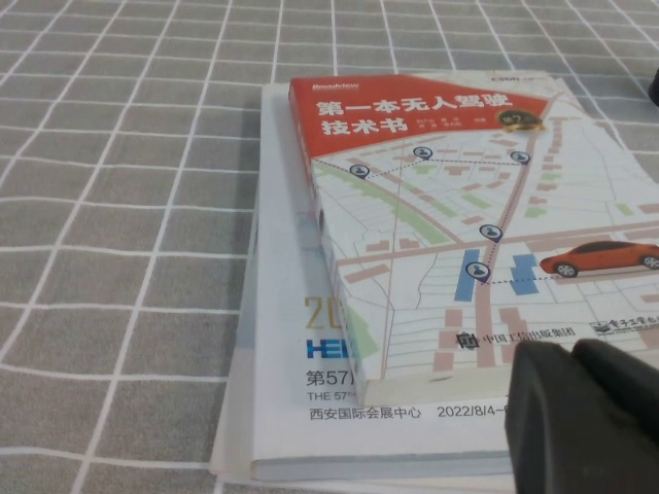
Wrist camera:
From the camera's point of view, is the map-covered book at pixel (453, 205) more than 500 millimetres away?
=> no
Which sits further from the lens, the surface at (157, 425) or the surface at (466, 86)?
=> the surface at (466, 86)
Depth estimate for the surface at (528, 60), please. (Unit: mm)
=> 525 millimetres
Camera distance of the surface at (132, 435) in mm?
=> 242 millimetres
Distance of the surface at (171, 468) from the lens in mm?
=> 232 millimetres
